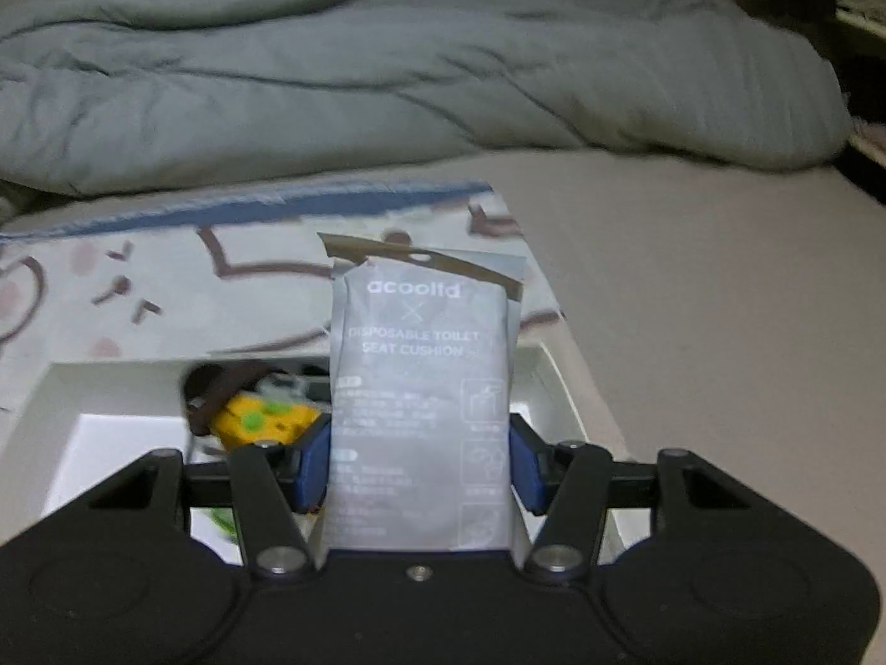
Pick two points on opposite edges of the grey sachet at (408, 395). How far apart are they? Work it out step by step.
Actual span ≈ 4.8 cm
Edge pixels: (332, 395), (510, 395)
Apparent span = 510 - 332 = 178 px
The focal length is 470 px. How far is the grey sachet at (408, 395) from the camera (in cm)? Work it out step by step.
Distance = focal length · actual span / apparent span = 470 · 4.8 / 178 = 12.7 cm
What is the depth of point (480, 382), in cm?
12.7
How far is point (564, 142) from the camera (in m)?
0.629
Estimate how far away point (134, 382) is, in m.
0.249
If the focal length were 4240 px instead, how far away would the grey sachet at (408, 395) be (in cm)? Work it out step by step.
Distance = focal length · actual span / apparent span = 4240 · 4.8 / 178 = 114.3 cm
